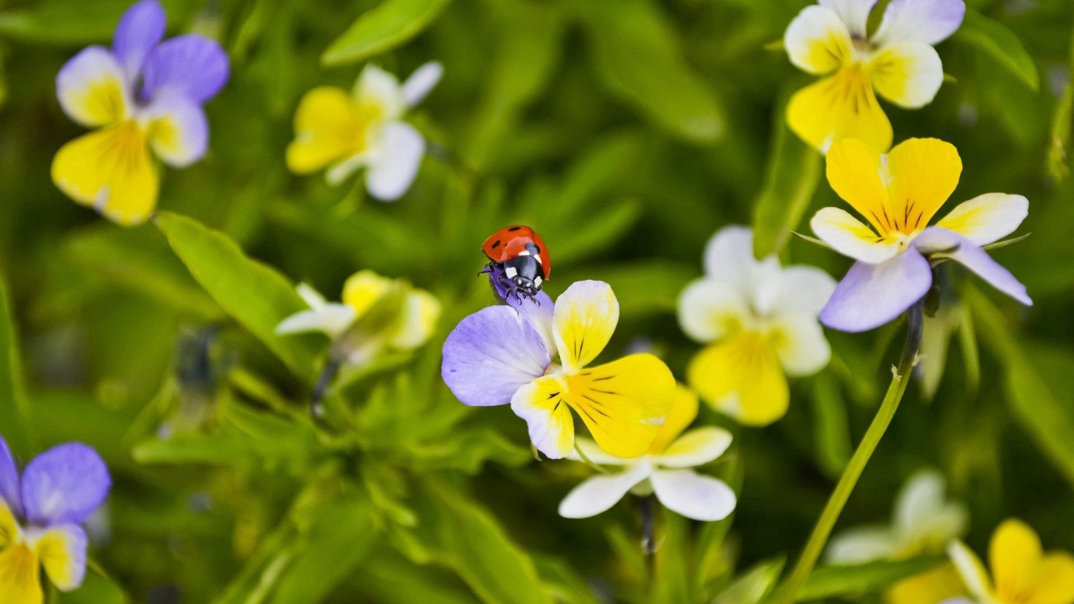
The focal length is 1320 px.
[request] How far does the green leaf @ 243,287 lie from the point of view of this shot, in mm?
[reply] 121
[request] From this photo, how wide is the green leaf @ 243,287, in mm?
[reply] 6
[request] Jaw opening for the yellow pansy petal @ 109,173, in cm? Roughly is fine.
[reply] 1
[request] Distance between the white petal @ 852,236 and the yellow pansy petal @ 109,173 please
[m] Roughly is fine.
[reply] 0.08
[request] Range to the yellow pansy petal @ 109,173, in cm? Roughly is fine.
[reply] 13
